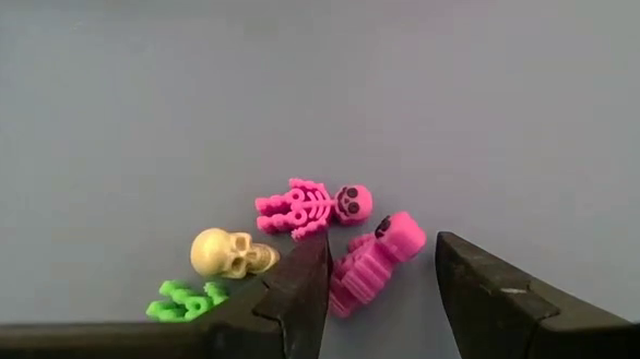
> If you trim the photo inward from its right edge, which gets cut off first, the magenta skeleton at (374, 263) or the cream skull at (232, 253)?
the magenta skeleton
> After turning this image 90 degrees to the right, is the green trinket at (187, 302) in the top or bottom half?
top
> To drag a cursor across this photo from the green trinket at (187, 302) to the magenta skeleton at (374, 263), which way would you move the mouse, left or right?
right
